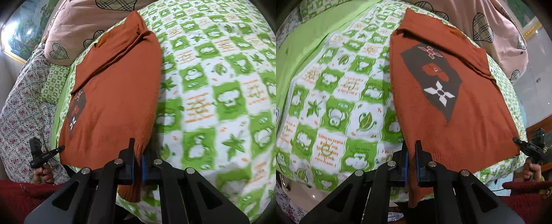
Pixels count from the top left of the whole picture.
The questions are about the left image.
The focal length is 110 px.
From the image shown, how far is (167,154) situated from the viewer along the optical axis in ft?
0.396

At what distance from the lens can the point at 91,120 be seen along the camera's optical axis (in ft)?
0.763

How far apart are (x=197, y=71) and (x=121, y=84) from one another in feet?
0.479

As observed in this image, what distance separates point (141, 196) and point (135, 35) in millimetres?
359

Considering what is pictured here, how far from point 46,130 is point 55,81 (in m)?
0.368

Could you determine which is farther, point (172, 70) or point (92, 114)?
point (92, 114)

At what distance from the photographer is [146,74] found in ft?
0.555

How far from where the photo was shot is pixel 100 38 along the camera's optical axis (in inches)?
14.72

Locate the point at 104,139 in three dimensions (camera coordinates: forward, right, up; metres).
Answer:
(0.187, -0.060, -0.047)

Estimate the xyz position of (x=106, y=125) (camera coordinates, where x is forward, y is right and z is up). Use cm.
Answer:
(19.5, -5.8, -2.3)

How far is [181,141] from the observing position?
0.114 meters

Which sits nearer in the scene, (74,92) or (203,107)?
(203,107)

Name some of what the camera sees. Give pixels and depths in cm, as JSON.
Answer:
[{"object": "sweater", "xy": [112, 96], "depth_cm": 21.7}]

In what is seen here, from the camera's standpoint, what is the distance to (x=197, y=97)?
0.375 ft

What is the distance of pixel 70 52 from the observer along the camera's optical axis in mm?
510

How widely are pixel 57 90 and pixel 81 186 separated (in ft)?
2.668

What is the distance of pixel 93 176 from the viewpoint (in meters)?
0.065

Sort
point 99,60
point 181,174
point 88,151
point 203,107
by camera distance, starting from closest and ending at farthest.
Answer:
point 181,174, point 203,107, point 88,151, point 99,60
